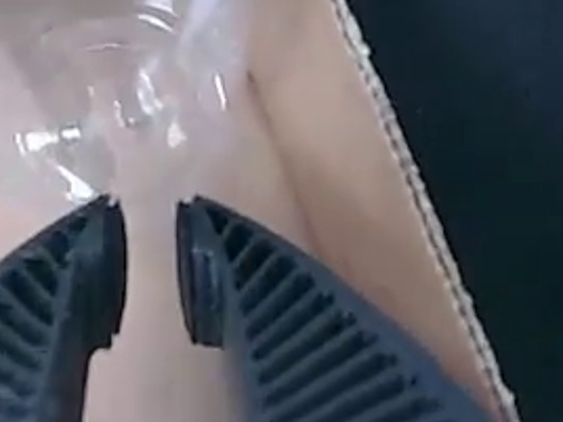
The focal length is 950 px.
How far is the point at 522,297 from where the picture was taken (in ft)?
0.537

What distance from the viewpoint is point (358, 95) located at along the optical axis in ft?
0.402

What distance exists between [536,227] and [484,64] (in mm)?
30

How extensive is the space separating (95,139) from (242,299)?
0.054 metres

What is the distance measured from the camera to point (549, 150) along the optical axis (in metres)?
0.170

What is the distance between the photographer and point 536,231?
166 mm

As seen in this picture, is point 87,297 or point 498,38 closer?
point 87,297

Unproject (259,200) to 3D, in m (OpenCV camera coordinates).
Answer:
(-0.004, -0.002, 0.160)

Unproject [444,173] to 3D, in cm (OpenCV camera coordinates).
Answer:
(2.8, -0.7, 16.7)

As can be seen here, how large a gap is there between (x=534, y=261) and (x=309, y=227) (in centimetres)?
3.9

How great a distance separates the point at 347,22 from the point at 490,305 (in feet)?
0.207

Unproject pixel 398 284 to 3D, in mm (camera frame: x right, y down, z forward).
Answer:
(15, 9, 128)

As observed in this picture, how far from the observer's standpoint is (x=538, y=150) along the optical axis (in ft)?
0.556

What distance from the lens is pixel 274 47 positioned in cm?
14.9

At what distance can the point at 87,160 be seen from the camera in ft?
0.507

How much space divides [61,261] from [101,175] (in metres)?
0.040

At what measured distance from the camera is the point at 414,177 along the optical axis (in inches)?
4.56

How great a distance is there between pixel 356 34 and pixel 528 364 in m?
0.069

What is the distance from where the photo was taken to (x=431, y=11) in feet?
0.567
